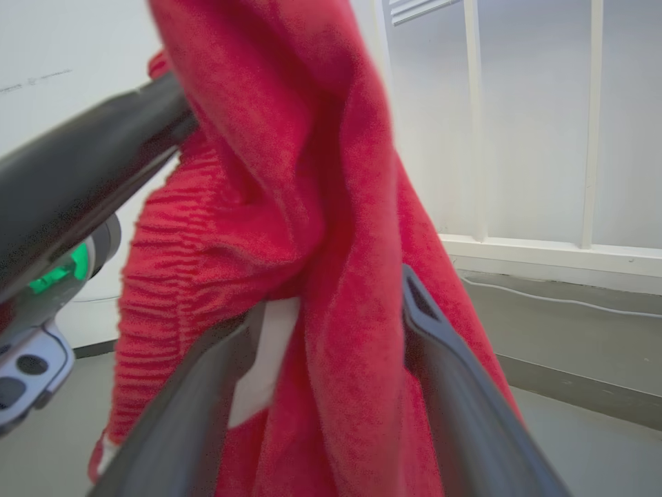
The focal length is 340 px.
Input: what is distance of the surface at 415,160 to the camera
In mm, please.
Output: 1040 mm
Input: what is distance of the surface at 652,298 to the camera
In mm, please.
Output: 742 mm
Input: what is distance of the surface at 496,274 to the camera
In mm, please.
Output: 971 mm
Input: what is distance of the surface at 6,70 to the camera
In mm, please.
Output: 769 mm
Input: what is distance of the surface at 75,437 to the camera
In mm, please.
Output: 778 mm
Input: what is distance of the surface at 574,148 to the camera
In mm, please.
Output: 789 mm
